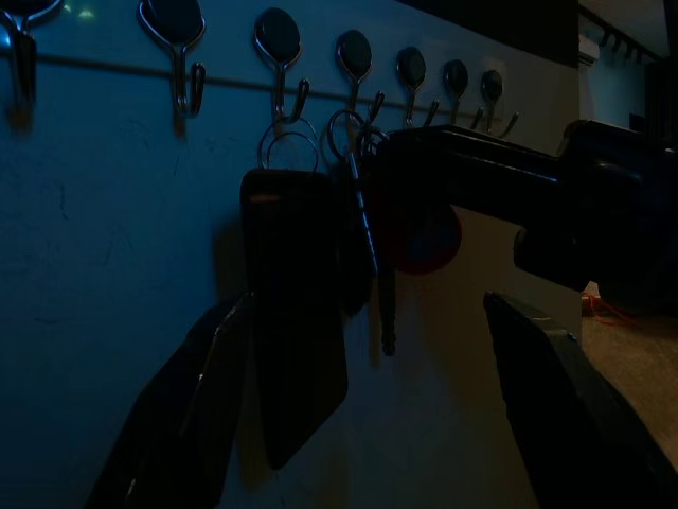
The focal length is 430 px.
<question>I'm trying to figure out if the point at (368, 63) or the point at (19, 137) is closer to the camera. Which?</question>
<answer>the point at (19, 137)</answer>
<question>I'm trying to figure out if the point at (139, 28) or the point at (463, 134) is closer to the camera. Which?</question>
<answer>the point at (139, 28)</answer>
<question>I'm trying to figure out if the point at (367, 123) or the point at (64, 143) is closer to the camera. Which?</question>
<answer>the point at (64, 143)</answer>
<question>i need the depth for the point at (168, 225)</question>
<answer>~0.130 m</answer>
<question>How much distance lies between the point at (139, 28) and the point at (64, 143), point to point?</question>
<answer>~0.039 m</answer>
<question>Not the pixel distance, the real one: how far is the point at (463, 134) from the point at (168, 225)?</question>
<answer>~0.108 m</answer>
